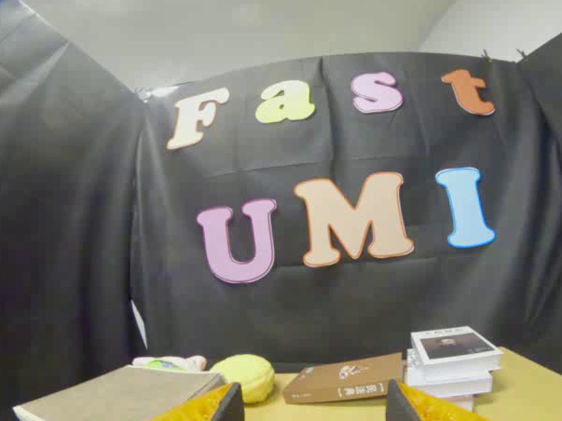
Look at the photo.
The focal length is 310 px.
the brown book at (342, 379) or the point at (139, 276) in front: the brown book at (342, 379)
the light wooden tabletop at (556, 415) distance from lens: 23 centimeters
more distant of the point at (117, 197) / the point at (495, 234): the point at (117, 197)
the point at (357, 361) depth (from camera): 65 centimeters
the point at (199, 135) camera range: 126 centimeters
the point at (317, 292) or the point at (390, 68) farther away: the point at (390, 68)
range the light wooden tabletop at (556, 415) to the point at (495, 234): 77 centimeters
